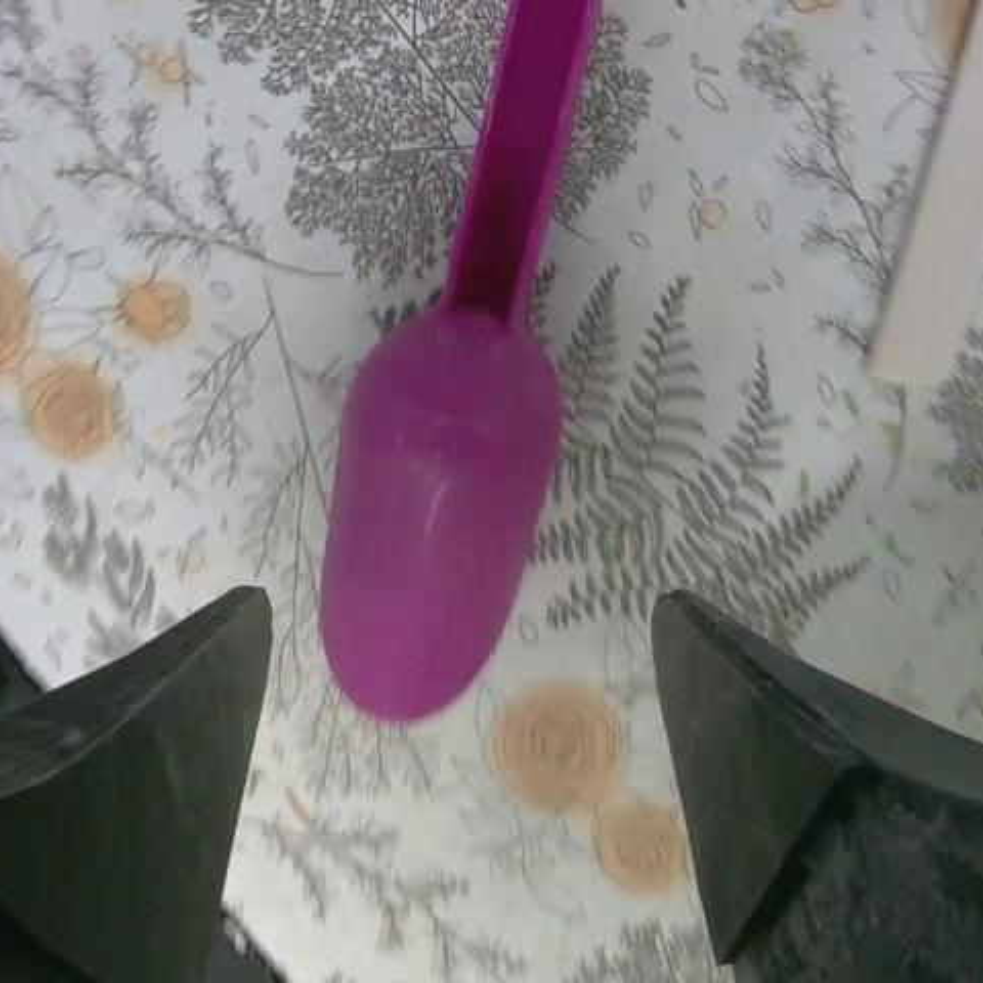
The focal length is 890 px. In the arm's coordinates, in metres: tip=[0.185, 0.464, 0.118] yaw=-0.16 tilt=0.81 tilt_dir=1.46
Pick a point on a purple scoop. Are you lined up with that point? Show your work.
Purple scoop: pixel (439, 515)
Going straight down, the gripper lands at: (480, 552)
Offset right in the image ≈ -0.010 m
Offset up in the image ≈ 0.010 m
Image right, in the arm's axes = (cos(yaw), sin(yaw)) = (cos(-0.16), sin(-0.16)) = (0.987, -0.159)
Image up, in the arm's axes = (-sin(yaw), cos(yaw)) = (0.159, 0.987)
Move = offset right × image right + offset up × image up = -0.010 × (0.987, -0.159) + 0.010 × (0.159, 0.987) = (-0.008, 0.011) m
New position = tip + move = (0.185, 0.464) + (-0.008, 0.011) = (0.177, 0.475) m
Distance to move = √((-0.008)² + 0.011²) = 0.014 m
Lined up (within 0.02 m)? 0.014 < 0.02, so yes
